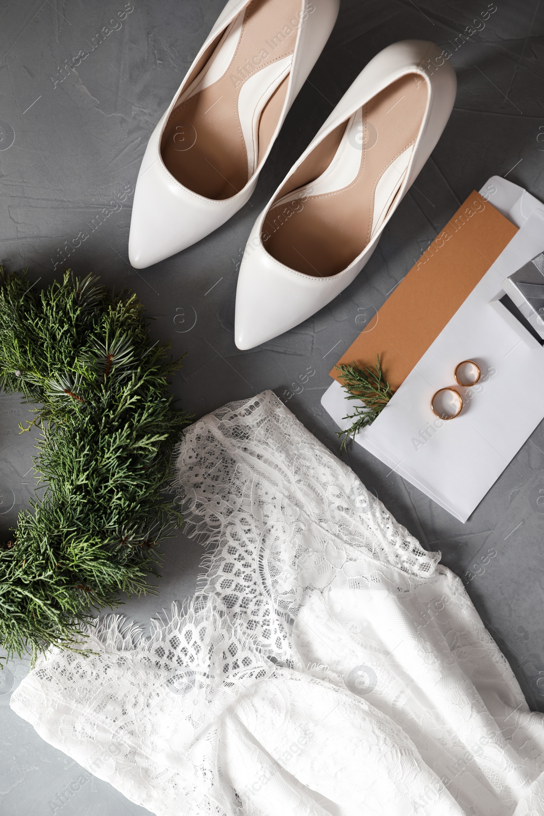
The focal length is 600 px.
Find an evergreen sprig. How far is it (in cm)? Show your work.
Position in the image: (366, 394)
Edge pixels: (342, 453), (377, 354)
Span in the image = sqrt((377 - 342)^2 + (453 - 354)^2) = 105 px
Physical span ≈ 6.9 cm
Distance = focal length * physical span / span in the image = 600 * 6.9 / 105 = 39.4 cm
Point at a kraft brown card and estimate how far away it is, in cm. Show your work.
Position in the image: (431, 291)
Edge pixels: (340, 381), (497, 210)
Span in the image = sqrt((497 - 340)^2 + (381 - 210)^2) = 232 px
Physical span ≈ 15.4 cm
Distance = focal length * physical span / span in the image = 600 * 15.4 / 232 = 39.8 cm
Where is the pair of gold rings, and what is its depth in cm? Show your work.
Position in the image: (451, 395)
Edge pixels: (438, 416), (475, 362)
Span in the image = sqrt((475 - 438)^2 + (416 - 362)^2) = 65 px
Physical span ≈ 4.3 cm
Distance = focal length * physical span / span in the image = 600 * 4.3 / 65 = 39.7 cm
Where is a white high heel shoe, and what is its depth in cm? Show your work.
Position in the image: (342, 189)
Edge pixels: (241, 349), (437, 47)
Span in the image = sqrt((437 - 241)^2 + (349 - 47)^2) = 360 px
Physical span ≈ 22.6 cm
Distance = focal length * physical span / span in the image = 600 * 22.6 / 360 = 37.7 cm
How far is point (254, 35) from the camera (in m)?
0.37
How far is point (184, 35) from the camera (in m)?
0.39
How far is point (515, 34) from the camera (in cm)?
40.2
